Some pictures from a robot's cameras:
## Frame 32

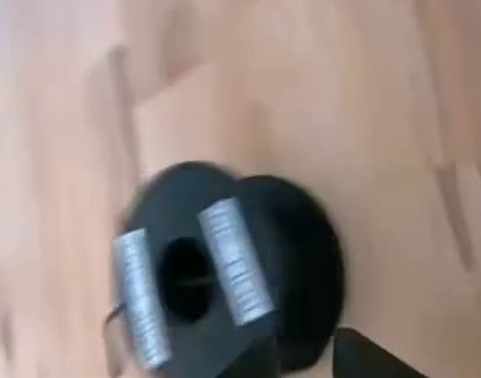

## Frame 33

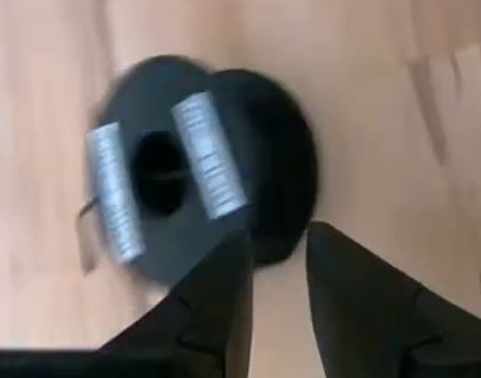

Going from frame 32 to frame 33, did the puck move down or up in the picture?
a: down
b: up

b

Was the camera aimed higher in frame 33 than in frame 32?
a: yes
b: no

b

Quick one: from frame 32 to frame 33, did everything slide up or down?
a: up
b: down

a

